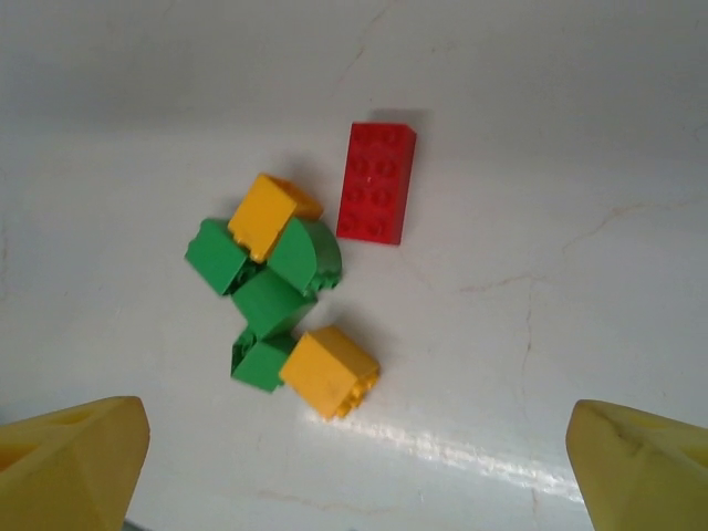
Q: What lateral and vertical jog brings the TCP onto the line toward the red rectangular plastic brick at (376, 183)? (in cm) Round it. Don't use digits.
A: Right by one centimetre, up by one centimetre.
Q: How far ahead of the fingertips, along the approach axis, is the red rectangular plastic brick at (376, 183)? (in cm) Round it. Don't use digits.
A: Sixteen centimetres.
